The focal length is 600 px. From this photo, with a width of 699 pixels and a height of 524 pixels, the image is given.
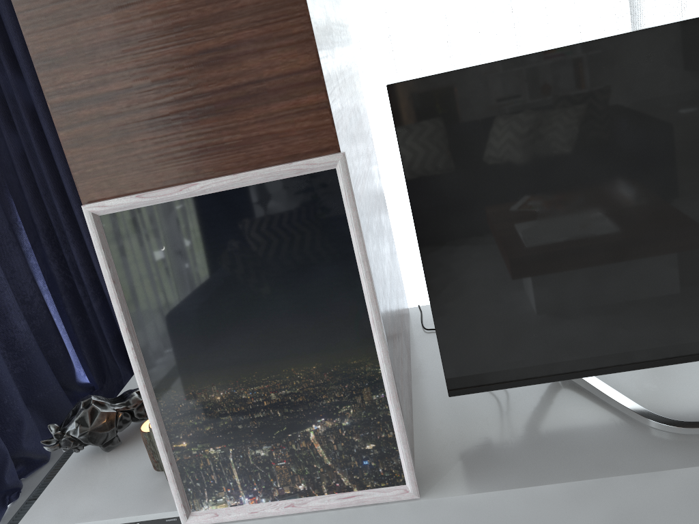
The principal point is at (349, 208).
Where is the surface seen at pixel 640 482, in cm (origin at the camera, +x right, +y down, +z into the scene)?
(55, 52, 114)

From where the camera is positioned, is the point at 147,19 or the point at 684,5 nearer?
the point at 147,19

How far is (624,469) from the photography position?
1.15 m

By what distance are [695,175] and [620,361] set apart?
16.6 inches

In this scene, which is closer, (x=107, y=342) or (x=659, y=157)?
(x=659, y=157)

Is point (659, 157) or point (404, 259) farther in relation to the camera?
point (404, 259)

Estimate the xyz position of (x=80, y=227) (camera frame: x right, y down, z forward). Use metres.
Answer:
(-1.17, 0.08, 2.63)

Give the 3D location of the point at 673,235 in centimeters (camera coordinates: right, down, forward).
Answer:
(65, 6, 121)

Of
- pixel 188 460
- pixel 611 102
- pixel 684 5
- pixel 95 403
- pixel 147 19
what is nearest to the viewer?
pixel 147 19

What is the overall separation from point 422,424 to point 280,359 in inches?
17.8

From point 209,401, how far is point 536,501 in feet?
2.18

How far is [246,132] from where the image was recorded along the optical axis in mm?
1064

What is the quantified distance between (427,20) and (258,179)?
163 centimetres

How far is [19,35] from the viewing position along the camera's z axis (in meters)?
2.45

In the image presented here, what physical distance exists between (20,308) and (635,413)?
235 cm

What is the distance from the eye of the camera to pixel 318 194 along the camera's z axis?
3.53 ft

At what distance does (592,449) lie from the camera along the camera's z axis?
3.99 feet

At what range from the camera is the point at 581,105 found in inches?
45.3

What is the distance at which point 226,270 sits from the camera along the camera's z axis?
3.69ft

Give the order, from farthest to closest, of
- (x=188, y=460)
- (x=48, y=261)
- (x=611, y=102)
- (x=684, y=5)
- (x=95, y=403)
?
(x=48, y=261) > (x=684, y=5) > (x=95, y=403) > (x=188, y=460) > (x=611, y=102)

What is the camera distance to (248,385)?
1.18 metres

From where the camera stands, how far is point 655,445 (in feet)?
3.91

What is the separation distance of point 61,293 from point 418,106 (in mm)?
2231
